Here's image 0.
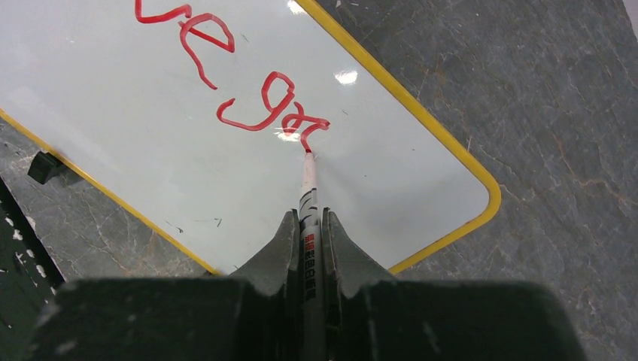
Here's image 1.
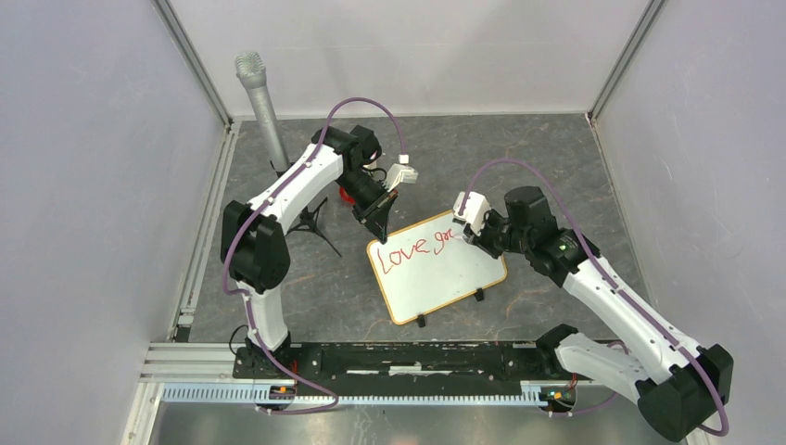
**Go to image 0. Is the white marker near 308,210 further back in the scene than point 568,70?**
no

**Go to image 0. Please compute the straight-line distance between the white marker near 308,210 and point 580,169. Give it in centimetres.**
approx. 43 centimeters

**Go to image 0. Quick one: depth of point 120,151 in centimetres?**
approx. 23 centimeters

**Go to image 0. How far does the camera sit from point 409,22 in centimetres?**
approx. 34 centimeters

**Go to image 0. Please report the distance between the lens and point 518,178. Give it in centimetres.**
approx. 38 centimeters

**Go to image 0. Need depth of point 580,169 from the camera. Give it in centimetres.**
approx. 40 centimeters

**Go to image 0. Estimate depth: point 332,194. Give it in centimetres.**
approx. 20 centimeters

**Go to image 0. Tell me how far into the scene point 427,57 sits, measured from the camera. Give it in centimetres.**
approx. 35 centimeters

